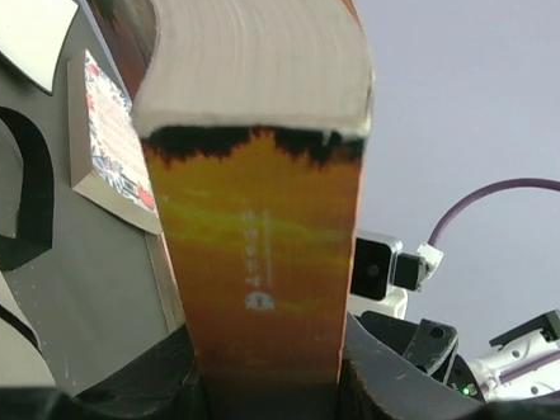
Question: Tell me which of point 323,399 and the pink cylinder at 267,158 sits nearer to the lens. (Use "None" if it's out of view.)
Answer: None

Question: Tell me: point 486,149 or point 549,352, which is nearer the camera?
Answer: point 549,352

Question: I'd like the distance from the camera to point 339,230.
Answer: 2.6 in

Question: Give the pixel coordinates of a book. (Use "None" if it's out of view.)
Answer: 258,251

